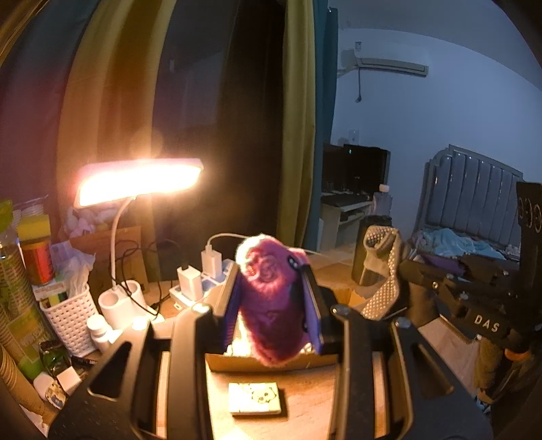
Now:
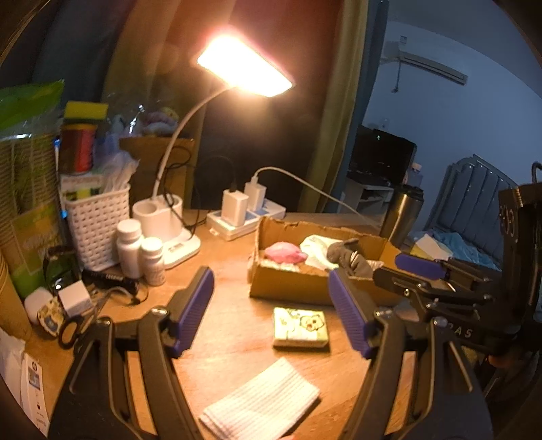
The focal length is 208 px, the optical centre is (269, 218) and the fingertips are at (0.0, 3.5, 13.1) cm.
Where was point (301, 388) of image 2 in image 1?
out of view
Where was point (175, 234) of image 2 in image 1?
[142, 315]
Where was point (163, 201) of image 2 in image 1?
[122, 290]
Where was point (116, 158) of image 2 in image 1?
[71, 263]
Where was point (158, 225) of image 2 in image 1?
[123, 313]
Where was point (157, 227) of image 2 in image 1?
[122, 315]
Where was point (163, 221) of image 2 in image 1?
[127, 309]
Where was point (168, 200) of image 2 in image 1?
[127, 289]
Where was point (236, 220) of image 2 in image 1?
[194, 295]
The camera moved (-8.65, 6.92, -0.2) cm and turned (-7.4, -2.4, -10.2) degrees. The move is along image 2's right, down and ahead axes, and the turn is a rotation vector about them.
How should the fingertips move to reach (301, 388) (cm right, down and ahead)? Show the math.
Match in image 1: out of view, so can't triangulate
Depth ≈ 15.3 cm
Right of the camera ≈ 3.2 cm
Down from the camera ≈ 16.9 cm
From the fingertips = (right, down, depth) - fingertips = (3.2, 16.9, 15.3) - (0.0, 3.5, 13.1) = (3.2, 13.4, 2.2) cm
If I closed now, would that point be between the fingertips? no
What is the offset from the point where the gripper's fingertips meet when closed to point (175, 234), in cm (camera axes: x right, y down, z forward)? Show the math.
Match in image 1: (142, 315)
Lens distortion: too large to triangulate
Depth ≈ 32.4 cm
Right of the camera ≈ -15.7 cm
Down from the camera ≈ 2.7 cm
From the fingertips = (right, down, depth) - fingertips = (-15.7, 2.7, 32.4) - (0.0, 3.5, 13.1) = (-15.7, -0.8, 19.3) cm
If I closed now, would that point be between the fingertips? no
